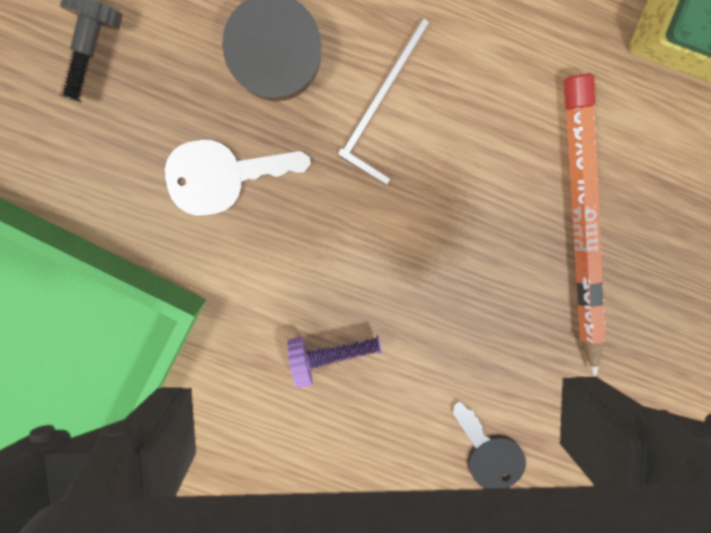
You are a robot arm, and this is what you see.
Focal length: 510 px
how far to the bolt located at 323,357 from the fingertips
I need it in mm. Format: JSON
Answer:
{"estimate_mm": 72}
What's the forward offset of the key located at 490,452 from the fingertips along the tool axis (mm)? Format: JSON
Answer:
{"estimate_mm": 81}
Measure how far the key located at 490,452 sits above or below the gripper's centerline in the wrist view. I need it in mm. Format: JSON Use signs: + is down.
Answer:
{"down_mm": 58}
Q: how far are the fingertips from the cap located at 272,46 (mm)? Format: JSON
Answer:
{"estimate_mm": 124}
How far should you strafe to line up with the pencil located at 585,213 (mm)? Format: JSON Use signs: + is left.
Answer:
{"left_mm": -85}
